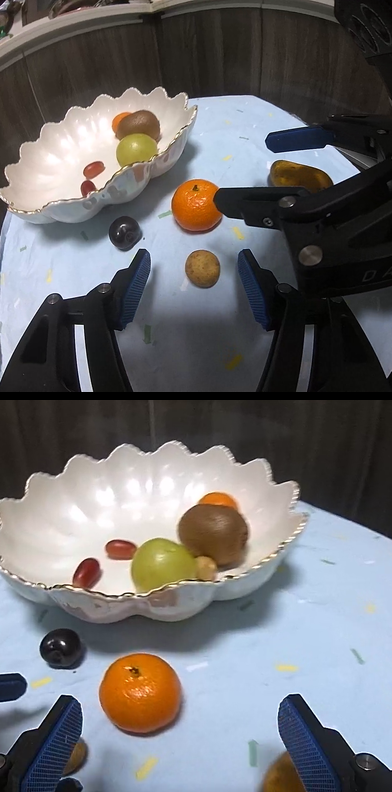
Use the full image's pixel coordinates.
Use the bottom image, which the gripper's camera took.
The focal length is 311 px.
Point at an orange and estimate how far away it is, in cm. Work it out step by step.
Location: (138, 691)
Opposite edges: (100, 704), (180, 683)
Apparent size = sqrt((180 - 100)^2 + (704 - 683)^2) = 83 px
Actual size: about 4.6 cm
Depth = focal length * actual size / apparent size = 311 * 4.6 / 83 = 17.2 cm
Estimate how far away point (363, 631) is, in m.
0.221
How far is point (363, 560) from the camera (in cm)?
29.0
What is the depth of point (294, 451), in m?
0.510
